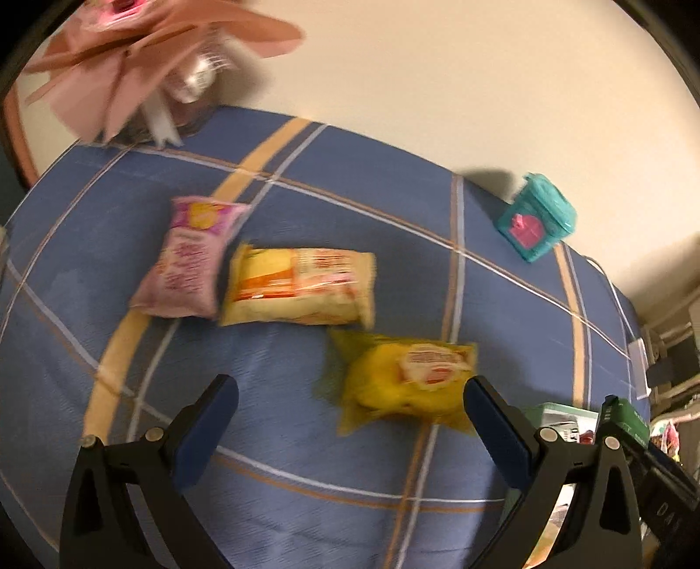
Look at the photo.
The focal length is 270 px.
Query: Where along the depth axis is the pink pack at column 188, row 263, counting from the camera?
Result: About 15.0 cm from the camera.
Query: Where along the depth axis is the yellow pack at column 407, row 381, counting from the camera?
Result: About 14.0 cm from the camera.
Query: Where along the depth axis is the surface at column 377, row 470, counting from the camera?
Result: About 15.0 cm from the camera.
Query: Where along the depth axis is the surface at column 343, row 446, counting from the camera?
Result: About 15.4 cm from the camera.
Query: Where along the depth axis is the surface at column 555, row 251, counting from the camera?
Result: About 32.3 cm from the camera.
Query: Where along the depth axis is the surface at column 184, row 374, counting from the camera?
Result: About 14.9 cm from the camera.
